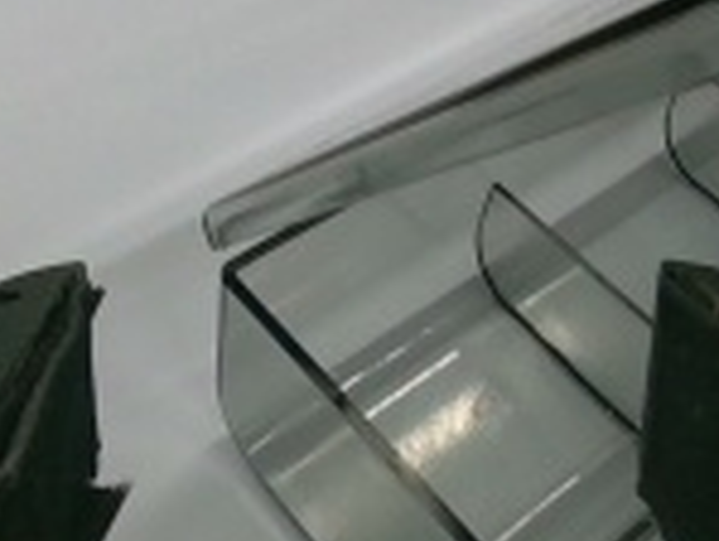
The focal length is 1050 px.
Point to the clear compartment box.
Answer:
(615, 408)

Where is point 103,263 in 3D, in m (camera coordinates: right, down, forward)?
(-0.050, -0.001, 0.200)

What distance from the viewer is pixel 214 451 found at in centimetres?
18.0

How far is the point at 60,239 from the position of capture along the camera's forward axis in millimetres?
202

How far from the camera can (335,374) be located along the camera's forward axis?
190 millimetres

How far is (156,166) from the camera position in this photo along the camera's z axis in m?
0.217

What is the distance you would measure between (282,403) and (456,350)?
5.7cm

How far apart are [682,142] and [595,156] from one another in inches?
0.88

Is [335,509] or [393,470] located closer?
[393,470]

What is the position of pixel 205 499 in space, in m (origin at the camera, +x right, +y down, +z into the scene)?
(-0.026, 0.038, 0.174)

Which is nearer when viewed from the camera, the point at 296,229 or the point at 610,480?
the point at 296,229

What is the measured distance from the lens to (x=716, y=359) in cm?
9.1

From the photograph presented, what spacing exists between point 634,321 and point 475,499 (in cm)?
5.3

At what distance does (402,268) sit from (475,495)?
47 millimetres

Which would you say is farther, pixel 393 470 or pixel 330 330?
pixel 330 330

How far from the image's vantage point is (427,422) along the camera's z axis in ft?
0.618

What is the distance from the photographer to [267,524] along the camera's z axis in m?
0.173

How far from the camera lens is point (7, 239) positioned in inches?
7.85
